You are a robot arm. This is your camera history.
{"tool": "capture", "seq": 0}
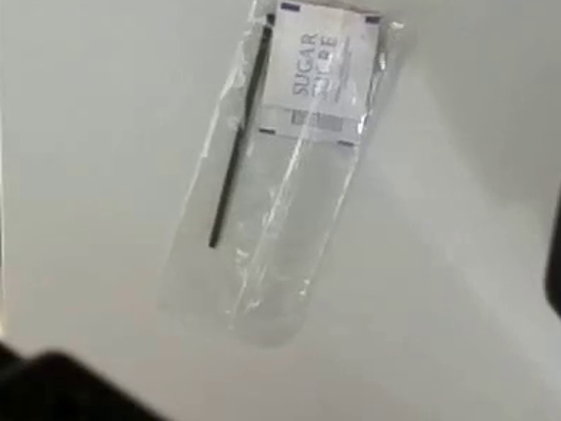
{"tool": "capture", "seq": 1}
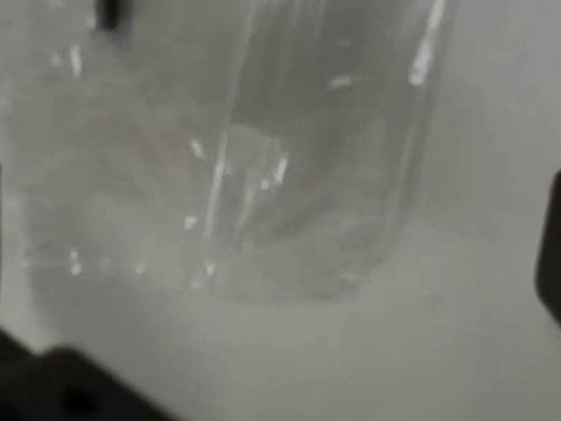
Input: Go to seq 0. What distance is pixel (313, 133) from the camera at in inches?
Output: About 19.3 inches
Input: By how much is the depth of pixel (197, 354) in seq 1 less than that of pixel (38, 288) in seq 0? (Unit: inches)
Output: 13.4 inches
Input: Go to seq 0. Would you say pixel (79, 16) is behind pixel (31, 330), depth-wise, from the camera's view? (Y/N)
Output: N
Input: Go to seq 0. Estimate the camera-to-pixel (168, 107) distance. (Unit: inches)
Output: About 19.1 inches
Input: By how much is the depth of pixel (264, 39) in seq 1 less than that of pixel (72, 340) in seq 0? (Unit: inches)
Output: 14.9 inches
